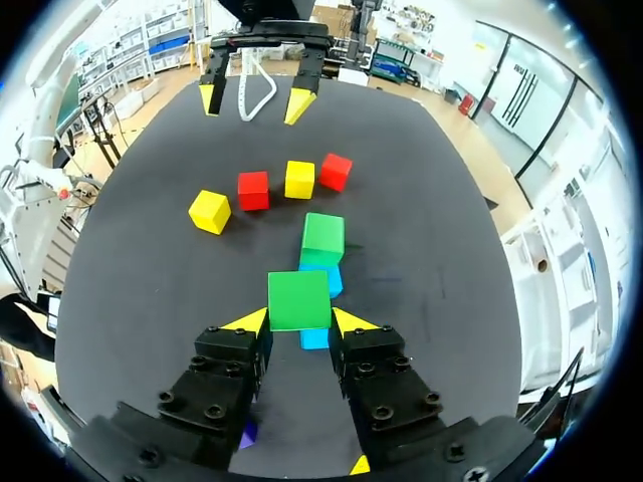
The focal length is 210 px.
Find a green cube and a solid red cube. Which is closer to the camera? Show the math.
Green cube: pixel (297, 293), depth ≈ 9.6 cm
Solid red cube: pixel (253, 183), depth ≈ 20.8 cm
Depths: 9.6 < 20.8
Closer to the camera: green cube
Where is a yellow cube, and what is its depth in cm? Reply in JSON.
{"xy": [211, 211], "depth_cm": 18.5}
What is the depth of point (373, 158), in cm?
29.6
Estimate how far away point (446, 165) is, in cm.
32.5
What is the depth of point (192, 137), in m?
0.284
